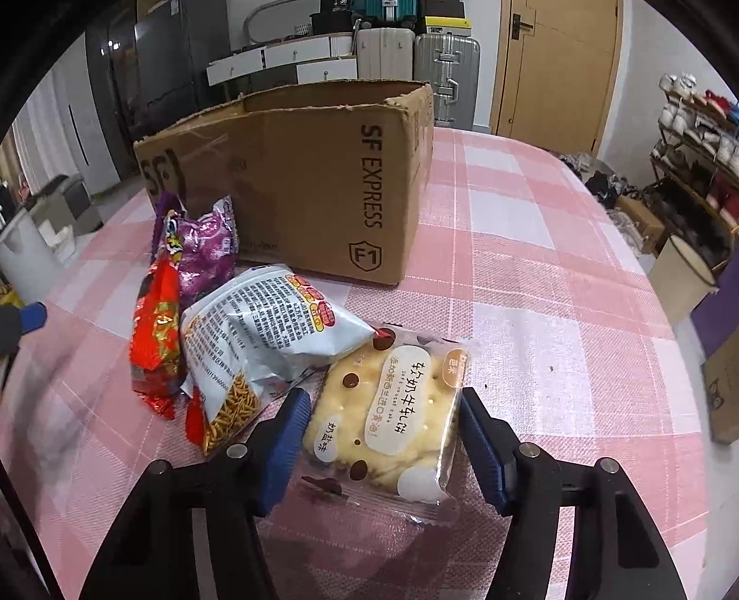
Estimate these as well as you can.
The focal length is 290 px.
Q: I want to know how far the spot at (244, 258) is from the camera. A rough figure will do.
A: 8 in
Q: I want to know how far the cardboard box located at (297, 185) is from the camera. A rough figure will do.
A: 6 in
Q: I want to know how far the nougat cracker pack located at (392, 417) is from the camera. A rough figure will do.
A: 4 in
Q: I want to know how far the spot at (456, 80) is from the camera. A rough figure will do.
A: 57 in
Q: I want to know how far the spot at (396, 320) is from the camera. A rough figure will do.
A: 7 in
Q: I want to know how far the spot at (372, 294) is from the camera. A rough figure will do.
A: 8 in
